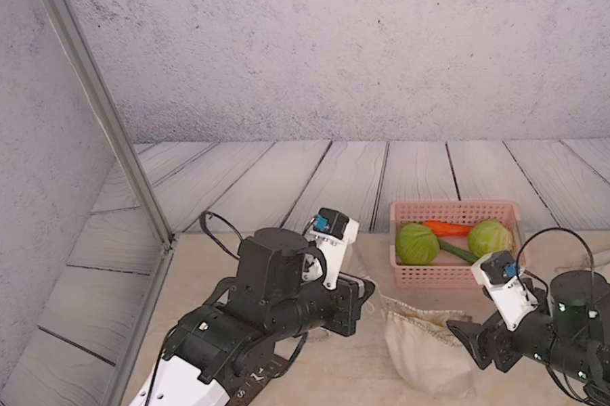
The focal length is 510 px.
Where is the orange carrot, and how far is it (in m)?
(441, 228), 1.220 m
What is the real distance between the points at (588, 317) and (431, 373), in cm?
35.5
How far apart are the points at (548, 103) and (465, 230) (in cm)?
33.0
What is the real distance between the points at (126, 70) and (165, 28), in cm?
11.8
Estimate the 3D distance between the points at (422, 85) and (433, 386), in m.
0.569
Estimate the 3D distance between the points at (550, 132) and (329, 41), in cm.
48.6
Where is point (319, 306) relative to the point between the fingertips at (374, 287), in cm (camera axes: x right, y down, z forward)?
-6.2, 1.9, -10.8
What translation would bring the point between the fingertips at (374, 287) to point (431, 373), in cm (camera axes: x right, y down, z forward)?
9.1, 14.3, 12.0
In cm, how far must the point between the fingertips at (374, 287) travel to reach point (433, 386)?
23.8
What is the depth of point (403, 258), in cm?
113.5
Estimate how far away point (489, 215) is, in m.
1.214
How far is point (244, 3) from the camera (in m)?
0.880
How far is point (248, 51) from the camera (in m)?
0.939
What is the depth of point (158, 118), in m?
1.034
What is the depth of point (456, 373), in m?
0.819
